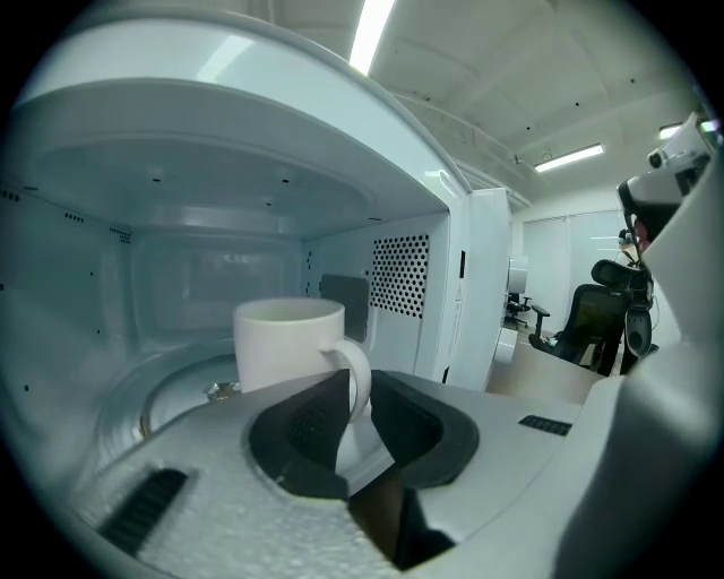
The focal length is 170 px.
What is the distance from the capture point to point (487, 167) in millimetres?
2503

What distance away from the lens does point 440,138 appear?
2.29 m

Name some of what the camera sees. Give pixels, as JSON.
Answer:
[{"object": "round glass plate", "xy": [141, 402]}, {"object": "cup", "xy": [289, 340]}]
